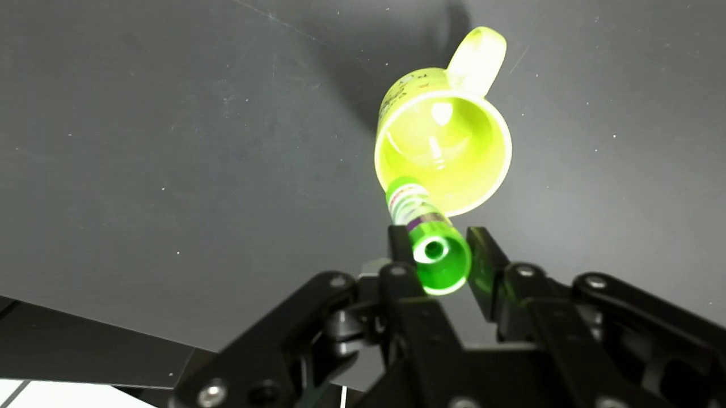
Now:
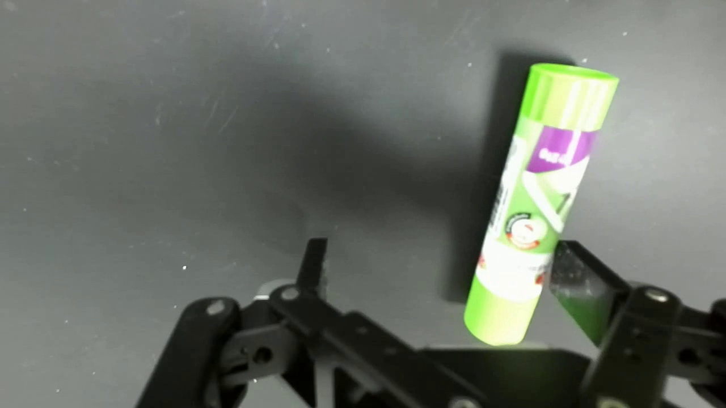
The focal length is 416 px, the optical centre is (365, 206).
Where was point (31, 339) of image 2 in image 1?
[76, 200]
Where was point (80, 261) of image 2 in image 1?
[114, 173]
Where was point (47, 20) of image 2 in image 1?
[139, 83]
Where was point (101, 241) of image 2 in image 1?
[127, 168]
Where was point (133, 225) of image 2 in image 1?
[143, 166]
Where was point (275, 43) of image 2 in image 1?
[222, 118]
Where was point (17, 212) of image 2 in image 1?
[96, 145]
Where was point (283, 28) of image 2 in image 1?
[226, 114]
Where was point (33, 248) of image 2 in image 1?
[96, 161]
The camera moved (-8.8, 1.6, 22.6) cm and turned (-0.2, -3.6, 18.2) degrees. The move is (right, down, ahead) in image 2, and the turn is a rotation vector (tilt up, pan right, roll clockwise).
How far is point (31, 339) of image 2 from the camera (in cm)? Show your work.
In image 1: (76, 200)
Lens distortion: small
Corrected for the turn = (76, 200) rotated by (0.2, 3.6, -18.2) degrees = (125, 282)
Parallax in x = 125 - 31 = 94 px
Pixels from centre = 125 - 365 = -240 px
Depth = (focal length * move right - pixels from centre * move ahead) / parallax = (416 * (-8.8) - (-240) * 22.6) / 94 = (-3660.8 - (-5424)) / 94 = 1763.2 / 94 = 18.8 cm
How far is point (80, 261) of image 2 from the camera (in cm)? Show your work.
In image 1: (114, 173)
Lens distortion: small
Corrected for the turn = (114, 173) rotated by (0.2, 3.6, -18.2) degrees = (150, 246)
Parallax in x = 150 - 80 = 70 px
Pixels from centre = 150 - 365 = -215 px
Depth = (focal length * move right - pixels from centre * move ahead) / parallax = (416 * (-8.8) - (-215) * 22.6) / 70 = (-3660.8 - (-4859)) / 70 = 1198.2 / 70 = 17.1 cm
